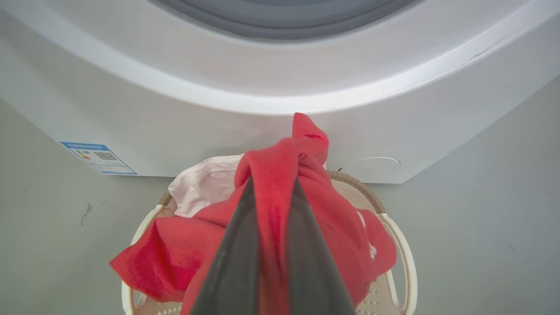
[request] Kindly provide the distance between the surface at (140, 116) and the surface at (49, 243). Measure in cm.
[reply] roughly 33.7 centimetres
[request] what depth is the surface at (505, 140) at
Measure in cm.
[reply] roughly 58.9 centimetres
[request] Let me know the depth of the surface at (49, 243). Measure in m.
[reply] roughly 0.362 metres
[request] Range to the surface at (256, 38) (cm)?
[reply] roughly 20.0 centimetres
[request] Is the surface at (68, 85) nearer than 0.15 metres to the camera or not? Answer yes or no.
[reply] no
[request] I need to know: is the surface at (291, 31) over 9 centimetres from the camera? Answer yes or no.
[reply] yes
